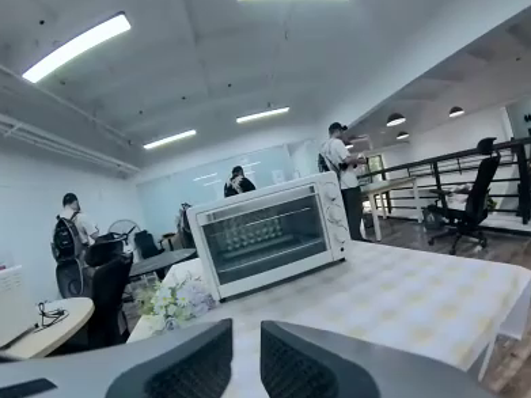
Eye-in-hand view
How far does the oven extend at its longest, in inches? 17.2 inches
Do you know how wide the oven is, in inches? 10.4 inches
What's the distance from my viewpoint to the oven, in inches? 23.1 inches
